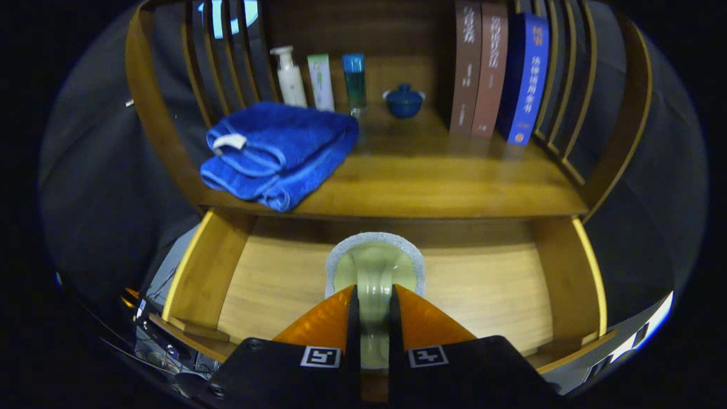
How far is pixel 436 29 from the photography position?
307 millimetres

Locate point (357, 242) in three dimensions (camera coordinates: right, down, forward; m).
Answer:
(-0.005, 0.031, 0.161)

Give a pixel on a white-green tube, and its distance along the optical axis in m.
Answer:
(320, 81), 0.359 m

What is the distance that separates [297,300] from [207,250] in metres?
0.150

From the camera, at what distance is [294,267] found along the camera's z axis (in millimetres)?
327

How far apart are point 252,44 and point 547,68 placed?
1.815ft

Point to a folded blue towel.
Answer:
(279, 150)

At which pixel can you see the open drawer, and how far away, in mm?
(273, 285), 307 mm

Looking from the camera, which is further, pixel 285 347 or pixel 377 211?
pixel 377 211

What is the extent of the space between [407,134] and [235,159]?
257 millimetres

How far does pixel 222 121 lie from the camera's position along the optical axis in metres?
0.270

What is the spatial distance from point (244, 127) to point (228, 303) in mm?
303

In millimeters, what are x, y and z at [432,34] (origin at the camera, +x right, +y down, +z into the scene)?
(130, -384, 321)

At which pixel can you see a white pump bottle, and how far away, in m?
(290, 76), 0.348 m

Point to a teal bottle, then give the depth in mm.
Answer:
(355, 81), 357 mm

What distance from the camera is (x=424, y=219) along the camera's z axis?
0.227 m

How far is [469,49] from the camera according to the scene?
219 millimetres

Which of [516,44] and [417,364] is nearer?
[417,364]

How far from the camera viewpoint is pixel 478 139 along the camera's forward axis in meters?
0.322

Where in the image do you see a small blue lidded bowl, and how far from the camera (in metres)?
(404, 100), 0.343 metres

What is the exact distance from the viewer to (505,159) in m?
0.280

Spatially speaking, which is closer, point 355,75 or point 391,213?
point 391,213
